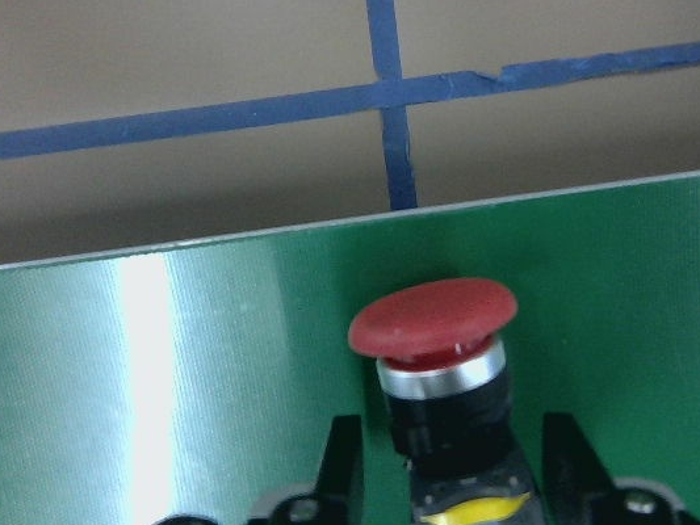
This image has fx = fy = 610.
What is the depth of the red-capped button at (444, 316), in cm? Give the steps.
Physical size ~ 4.2 cm
Endpoints: (348, 334), (517, 303)
Size in pixels = sqrt((517 - 348)**2 + (334 - 303)**2) = 172 px
Depth = focal length * physical size / size in pixels = 610 * 4.2 / 172 = 14.9 cm
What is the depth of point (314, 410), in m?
0.165
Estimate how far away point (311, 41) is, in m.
0.223
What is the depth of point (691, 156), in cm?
22.6
